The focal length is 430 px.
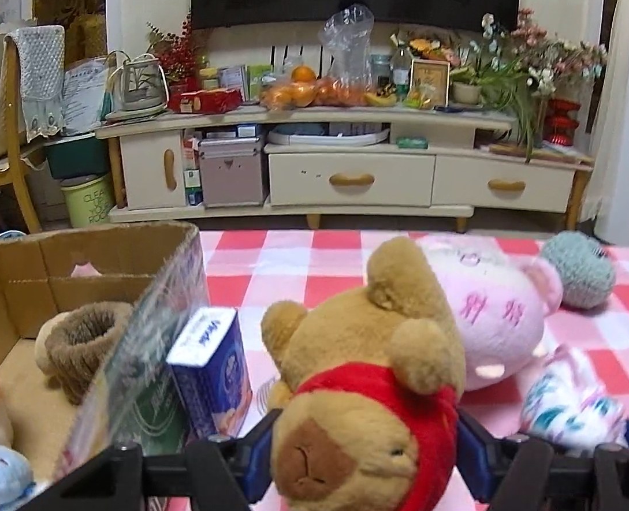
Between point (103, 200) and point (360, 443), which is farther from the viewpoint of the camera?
point (103, 200)

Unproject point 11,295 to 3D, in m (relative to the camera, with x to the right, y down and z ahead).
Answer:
(-0.248, 0.021, 0.285)

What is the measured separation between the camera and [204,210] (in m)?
1.321

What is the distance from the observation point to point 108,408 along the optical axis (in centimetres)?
14.0

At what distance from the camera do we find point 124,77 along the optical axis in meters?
1.262

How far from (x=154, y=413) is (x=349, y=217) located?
1.265 meters

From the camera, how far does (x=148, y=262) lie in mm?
270

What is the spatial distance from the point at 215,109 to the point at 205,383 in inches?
43.94

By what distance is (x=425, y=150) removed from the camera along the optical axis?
1227 millimetres

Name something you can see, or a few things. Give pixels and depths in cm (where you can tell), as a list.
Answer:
- cardboard box (84, 259): 27.4 cm
- blue carton (211, 368): 19.4 cm
- red hood (362, 375)

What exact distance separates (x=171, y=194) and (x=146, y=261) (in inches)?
44.50

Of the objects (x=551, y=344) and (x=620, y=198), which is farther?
(x=620, y=198)

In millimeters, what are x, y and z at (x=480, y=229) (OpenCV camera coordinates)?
(547, -96, 1358)

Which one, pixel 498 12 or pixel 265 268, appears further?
pixel 498 12

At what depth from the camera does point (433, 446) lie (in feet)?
0.331

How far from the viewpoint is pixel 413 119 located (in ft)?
3.874

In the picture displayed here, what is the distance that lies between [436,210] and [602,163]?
1.993 ft

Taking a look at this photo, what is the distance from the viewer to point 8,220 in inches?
60.68
